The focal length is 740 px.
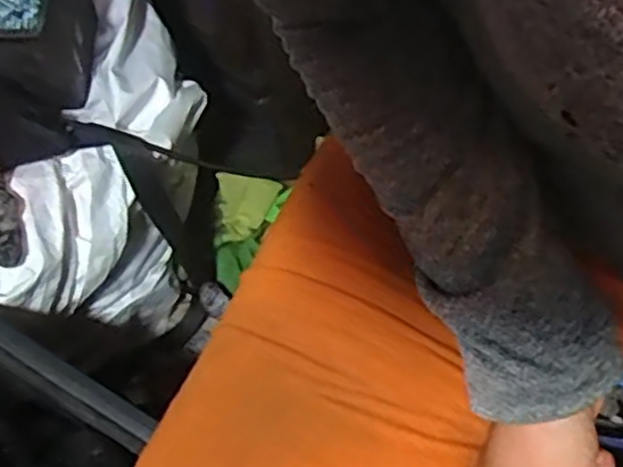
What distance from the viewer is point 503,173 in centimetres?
35.7

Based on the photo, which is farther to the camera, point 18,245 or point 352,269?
point 18,245

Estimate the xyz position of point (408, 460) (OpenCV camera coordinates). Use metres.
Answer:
(0.050, 0.117, 0.372)

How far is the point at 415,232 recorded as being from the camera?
0.38 meters

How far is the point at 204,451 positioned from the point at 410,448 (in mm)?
106

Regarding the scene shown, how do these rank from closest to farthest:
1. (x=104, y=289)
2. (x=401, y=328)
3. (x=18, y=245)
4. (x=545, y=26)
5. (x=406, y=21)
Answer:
1. (x=545, y=26)
2. (x=406, y=21)
3. (x=401, y=328)
4. (x=18, y=245)
5. (x=104, y=289)

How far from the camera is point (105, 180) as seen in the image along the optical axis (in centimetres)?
63.2

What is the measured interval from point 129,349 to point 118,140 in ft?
0.73

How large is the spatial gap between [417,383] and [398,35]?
0.17m

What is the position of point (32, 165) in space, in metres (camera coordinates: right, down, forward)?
(-0.226, -0.054, 0.602)

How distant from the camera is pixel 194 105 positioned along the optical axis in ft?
2.31

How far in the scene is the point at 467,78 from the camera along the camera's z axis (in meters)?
0.36

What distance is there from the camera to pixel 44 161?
612mm

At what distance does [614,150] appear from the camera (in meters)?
0.26

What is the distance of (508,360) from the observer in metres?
0.35

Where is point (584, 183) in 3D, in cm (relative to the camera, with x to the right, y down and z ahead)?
(12.9, -2.3, 35.6)

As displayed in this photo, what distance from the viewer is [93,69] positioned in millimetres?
689

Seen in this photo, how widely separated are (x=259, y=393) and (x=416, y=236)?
11.2 centimetres

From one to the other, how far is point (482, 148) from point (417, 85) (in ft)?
0.14

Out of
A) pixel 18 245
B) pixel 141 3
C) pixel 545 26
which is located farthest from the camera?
pixel 141 3

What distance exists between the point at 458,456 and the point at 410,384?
5.3cm

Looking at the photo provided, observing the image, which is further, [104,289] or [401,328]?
[104,289]

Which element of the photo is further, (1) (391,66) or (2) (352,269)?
(2) (352,269)
